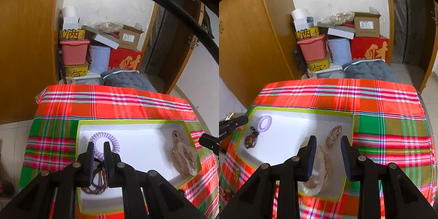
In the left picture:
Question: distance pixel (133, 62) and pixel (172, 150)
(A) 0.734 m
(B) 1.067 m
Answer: B

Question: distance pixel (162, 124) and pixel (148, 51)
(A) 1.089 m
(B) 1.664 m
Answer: B

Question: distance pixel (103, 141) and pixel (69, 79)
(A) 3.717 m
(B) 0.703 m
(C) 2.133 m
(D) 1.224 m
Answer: B

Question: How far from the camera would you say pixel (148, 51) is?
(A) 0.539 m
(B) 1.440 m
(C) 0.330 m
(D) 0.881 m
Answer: B

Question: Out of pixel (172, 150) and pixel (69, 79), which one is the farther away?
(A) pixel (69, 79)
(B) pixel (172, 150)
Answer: A

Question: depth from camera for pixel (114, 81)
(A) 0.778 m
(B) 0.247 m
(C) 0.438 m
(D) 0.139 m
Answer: A

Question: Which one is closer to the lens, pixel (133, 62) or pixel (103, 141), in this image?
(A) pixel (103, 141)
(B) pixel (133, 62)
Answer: A

